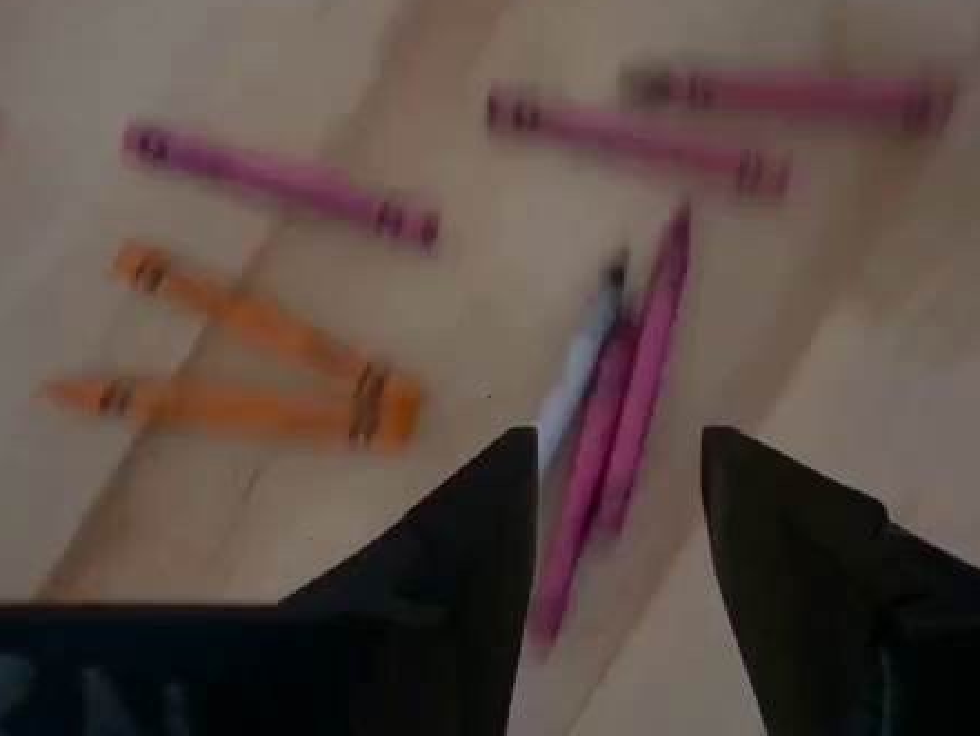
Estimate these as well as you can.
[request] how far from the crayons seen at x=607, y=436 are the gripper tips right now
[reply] 8.1 cm
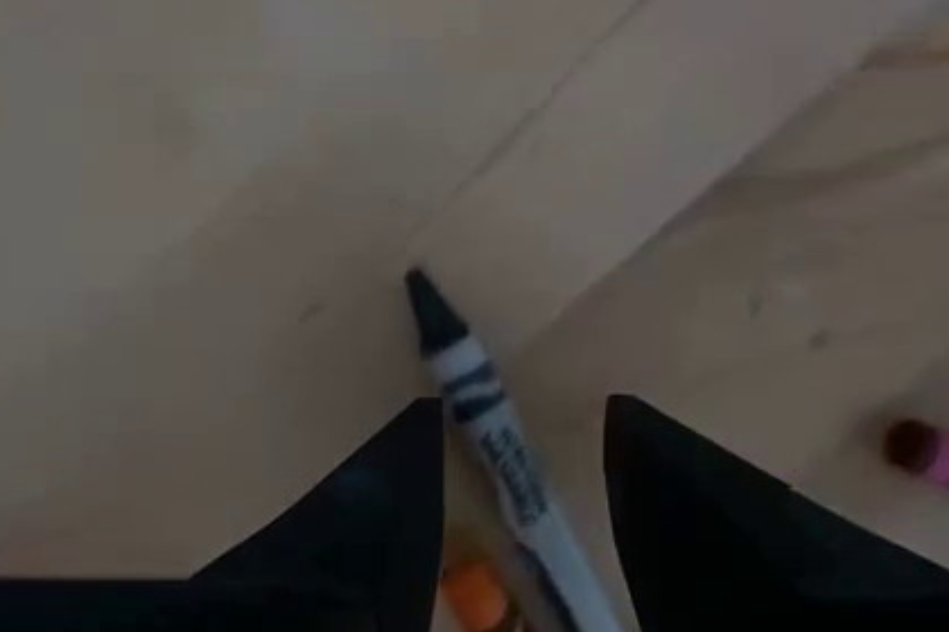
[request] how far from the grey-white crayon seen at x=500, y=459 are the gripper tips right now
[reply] 0.6 cm
